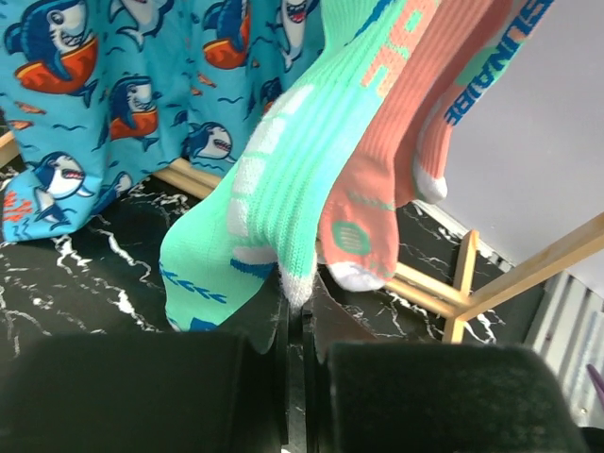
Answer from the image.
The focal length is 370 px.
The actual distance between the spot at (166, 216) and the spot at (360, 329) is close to 420 mm.
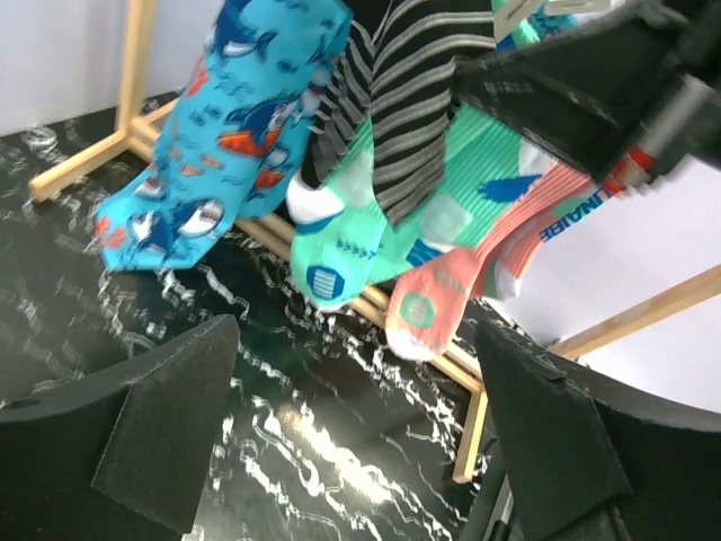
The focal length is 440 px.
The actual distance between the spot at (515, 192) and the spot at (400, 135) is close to 183 mm.
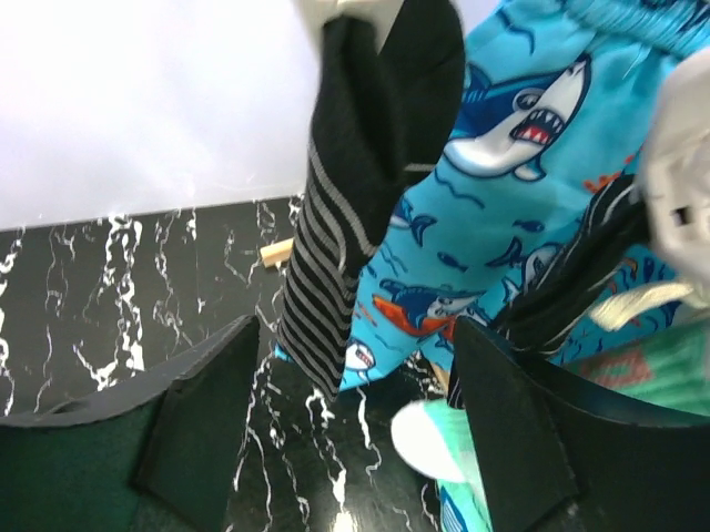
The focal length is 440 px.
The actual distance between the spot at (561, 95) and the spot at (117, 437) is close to 154 mm.
